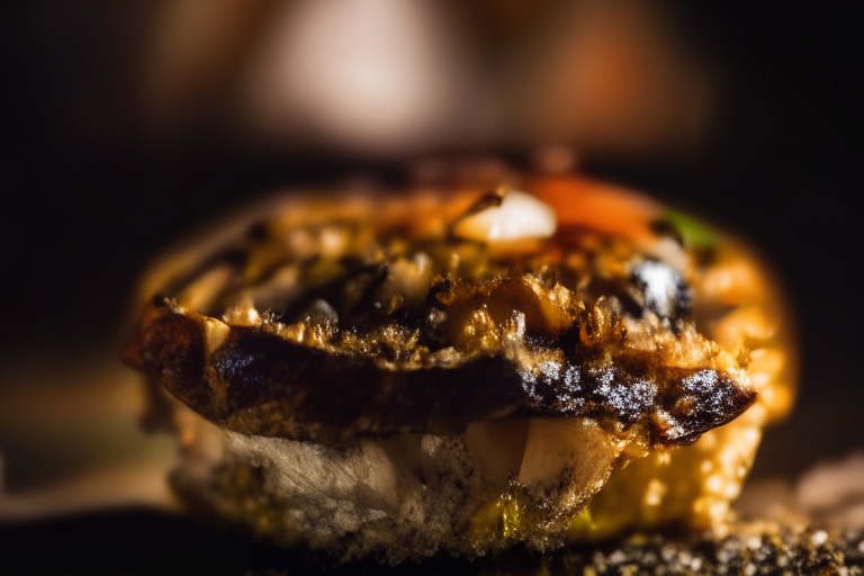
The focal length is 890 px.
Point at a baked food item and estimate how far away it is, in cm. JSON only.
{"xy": [462, 370], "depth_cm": 8.1}
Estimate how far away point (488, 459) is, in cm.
8.4
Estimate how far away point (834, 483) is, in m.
0.108
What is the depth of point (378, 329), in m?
0.085
